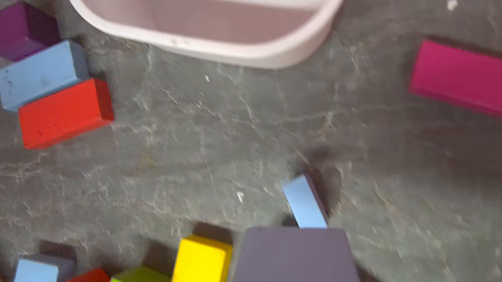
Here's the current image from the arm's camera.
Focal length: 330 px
Q: Would you say the long blue block at (54, 69) is wider than 5 cm?
[1] Yes
[2] No
A: [2]
Q: Tell me the actual length of the long blue block at (54, 69).
[1] 7 cm
[2] 12 cm
A: [1]
